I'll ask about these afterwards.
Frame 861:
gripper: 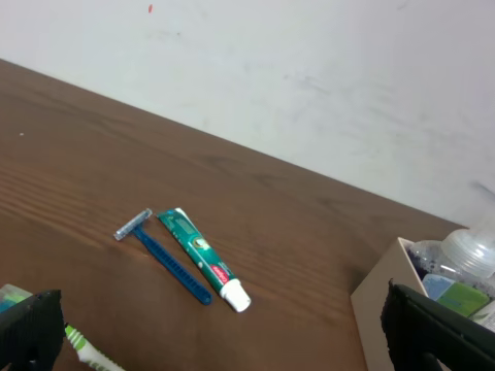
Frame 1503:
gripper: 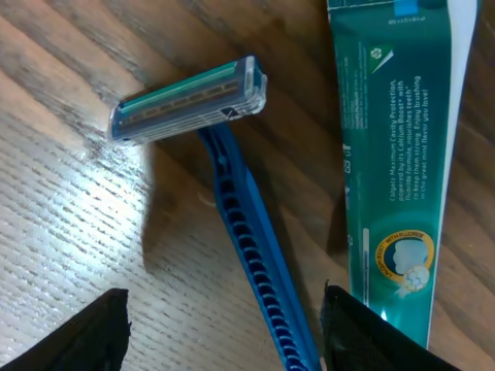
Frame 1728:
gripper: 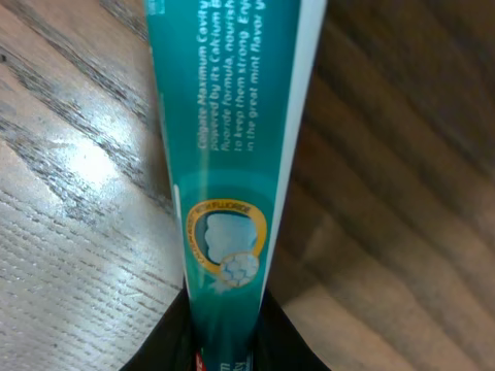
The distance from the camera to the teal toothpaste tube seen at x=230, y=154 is 2.0 inches.
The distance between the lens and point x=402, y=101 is 2.9 inches.
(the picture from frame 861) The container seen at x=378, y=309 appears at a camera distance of 3.5 inches.
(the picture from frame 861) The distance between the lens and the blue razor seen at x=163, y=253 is 12.7 inches.
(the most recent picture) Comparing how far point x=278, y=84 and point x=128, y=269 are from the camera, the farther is point x=128, y=269.
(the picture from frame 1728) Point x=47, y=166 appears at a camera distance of 2.9 inches.
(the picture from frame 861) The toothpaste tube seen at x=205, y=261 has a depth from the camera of 12.7 inches.
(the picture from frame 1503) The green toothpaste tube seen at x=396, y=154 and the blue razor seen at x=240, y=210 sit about 1.6 inches from each other.
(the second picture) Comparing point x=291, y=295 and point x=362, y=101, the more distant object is point x=291, y=295.
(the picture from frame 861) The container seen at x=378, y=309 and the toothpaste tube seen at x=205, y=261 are 9.8 inches apart.
